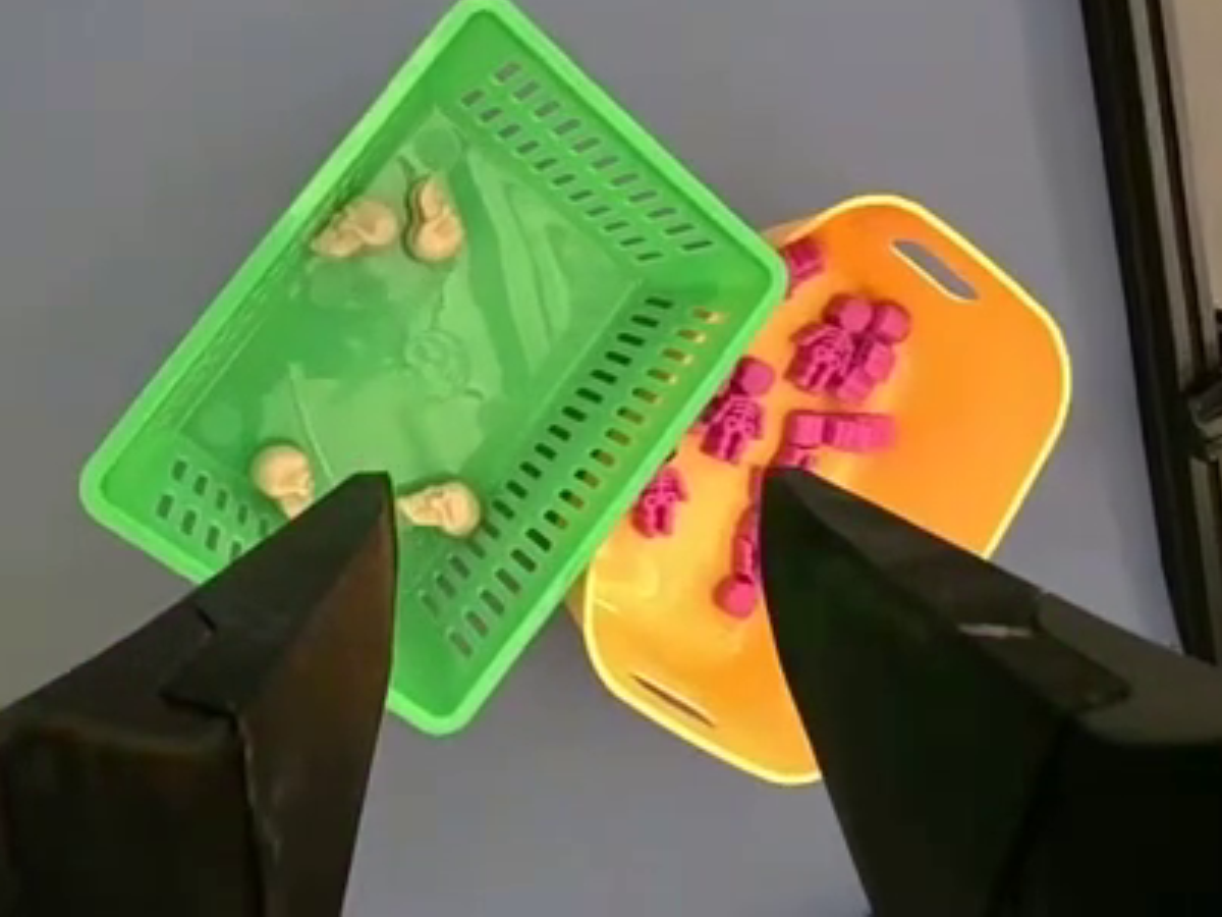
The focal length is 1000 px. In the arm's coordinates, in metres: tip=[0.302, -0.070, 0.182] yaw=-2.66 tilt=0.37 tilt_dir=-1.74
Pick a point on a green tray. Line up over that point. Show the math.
Green tray: at (517, 368)
Spot straight below the gripper: (367, 388)
Offset right in the picture: about 0.045 m
Offset up in the picture: about 0.005 m
Picture right, in the arm's axes = (cos(yaw), sin(yaw)) = (cos(-2.66), sin(-2.66)) = (-0.886, -0.463)
Picture up, in the arm's axes = (-sin(yaw), cos(yaw)) = (0.463, -0.886)
Move = offset right * picture right + offset up * picture up = 0.045 * (-0.886, -0.463) + 0.005 * (0.463, -0.886) = (-0.038, -0.025) m
Goal = tip + move = (0.302, -0.070) + (-0.038, -0.025) = (0.264, -0.095) m
Distance to move = sqrt((-0.038)^2 + (-0.025)^2) = 0.045 m
Lined up before moving (within 0.02 m)? 0.045 >= 0.02, so no
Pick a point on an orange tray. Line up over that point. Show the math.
Orange tray: at (979, 386)
Spot straight below the gripper: (367, 388)
Offset right in the picture: about 0.186 m
Offset up in the picture: about 0.000 m
Picture right, in the arm's axes = (cos(yaw), sin(yaw)) = (cos(-2.66), sin(-2.66)) = (-0.886, -0.463)
Picture up, in the arm's axes = (-sin(yaw), cos(yaw)) = (0.463, -0.886)
Move = offset right * picture right + offset up * picture up = 0.186 * (-0.886, -0.463) + 0.000 * (0.463, -0.886) = (-0.165, -0.086) m
Goal = tip + move = (0.302, -0.070) + (-0.165, -0.086) = (0.137, -0.156) m
Distance to move = sqrt((-0.165)^2 + (-0.086)^2) = 0.186 m
Lined up before moving (within 0.02 m)? 0.186 >= 0.02, so no
